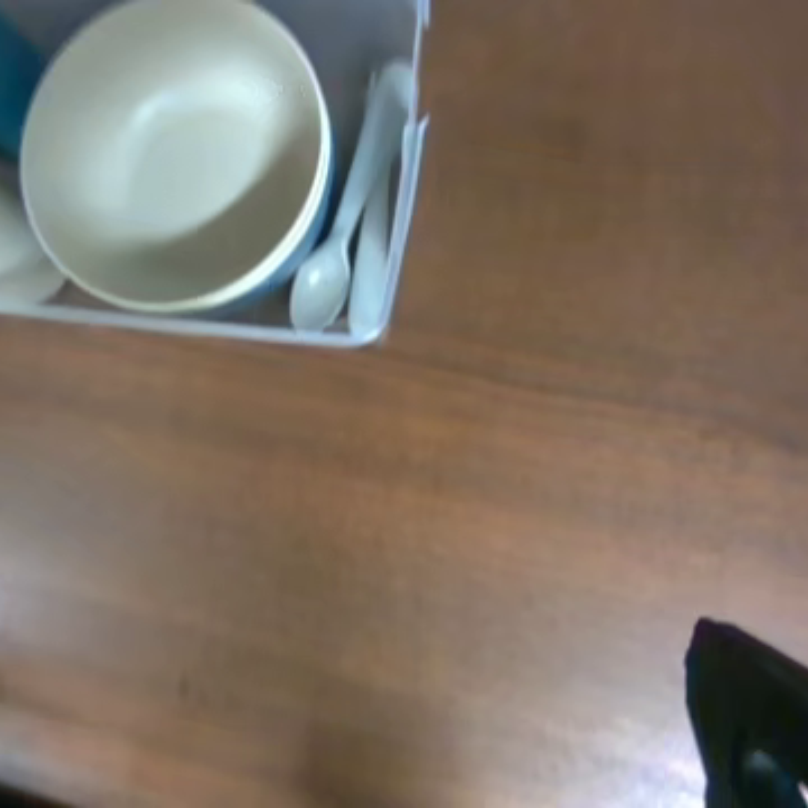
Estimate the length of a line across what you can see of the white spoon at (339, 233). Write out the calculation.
Actual size: about 16.1 cm
Opposite edges: (305, 331), (401, 60)
Size in pixels = sqrt((401 - 305)^2 + (331 - 60)^2) = 288 px
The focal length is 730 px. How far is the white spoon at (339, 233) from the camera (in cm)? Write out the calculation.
Distance from the camera = focal length * actual size / size in pixels = 730 * 16.1 / 288 = 40.8 cm
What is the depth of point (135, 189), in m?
0.444
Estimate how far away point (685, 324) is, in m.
0.403
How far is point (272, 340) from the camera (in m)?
0.456
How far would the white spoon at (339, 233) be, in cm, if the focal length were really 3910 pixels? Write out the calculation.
Distance from the camera = focal length * actual size / size in pixels = 3910 * 16.1 / 288 = 218.6 cm
